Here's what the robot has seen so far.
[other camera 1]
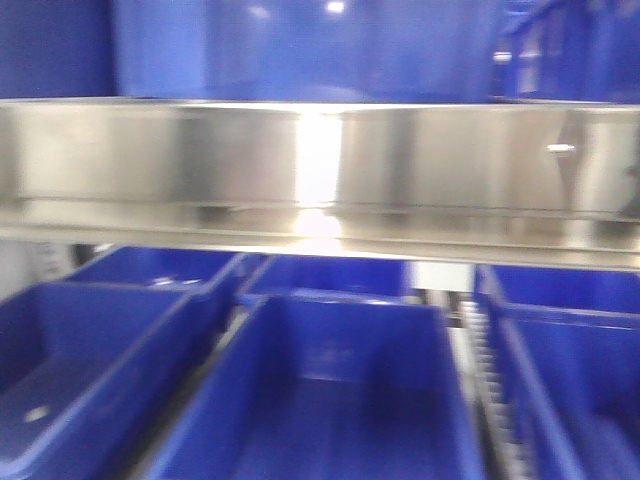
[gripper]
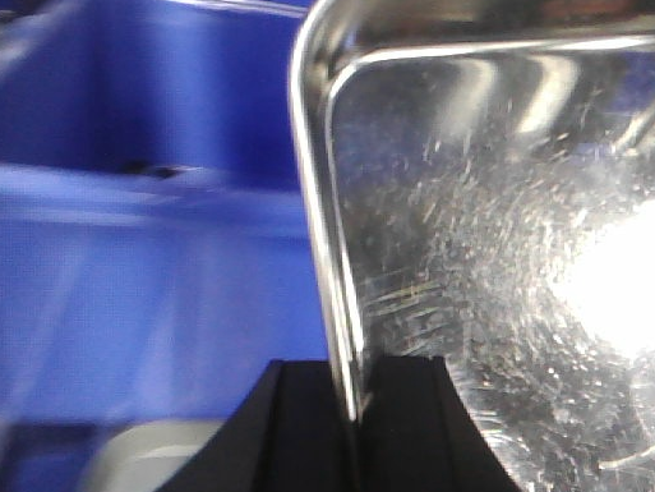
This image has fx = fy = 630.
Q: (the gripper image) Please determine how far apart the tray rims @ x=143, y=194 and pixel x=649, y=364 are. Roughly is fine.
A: Looks like 22 cm.
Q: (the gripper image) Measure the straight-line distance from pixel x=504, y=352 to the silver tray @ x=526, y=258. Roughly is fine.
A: Looks like 2 cm.
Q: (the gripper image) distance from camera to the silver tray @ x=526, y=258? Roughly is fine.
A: Depth: 15 cm.
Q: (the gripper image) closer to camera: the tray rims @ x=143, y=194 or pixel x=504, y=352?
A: Pixel x=504, y=352 is nearer.
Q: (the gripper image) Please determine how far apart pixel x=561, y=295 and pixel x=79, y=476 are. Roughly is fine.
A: Somewhere around 33 cm.
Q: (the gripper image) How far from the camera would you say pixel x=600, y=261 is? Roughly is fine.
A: I'd say 16 cm.
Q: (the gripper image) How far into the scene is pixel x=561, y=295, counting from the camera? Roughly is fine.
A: Around 15 cm.
